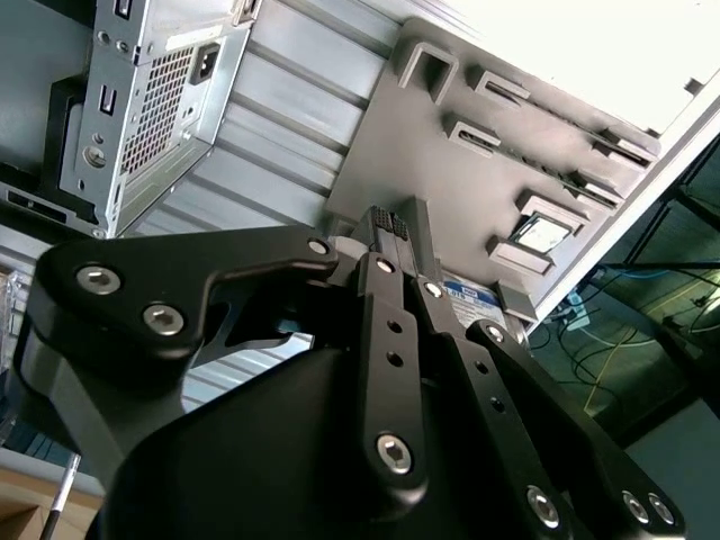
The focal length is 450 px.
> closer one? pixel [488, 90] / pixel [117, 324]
pixel [117, 324]
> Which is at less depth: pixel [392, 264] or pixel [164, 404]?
pixel [164, 404]
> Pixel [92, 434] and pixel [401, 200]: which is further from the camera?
pixel [401, 200]
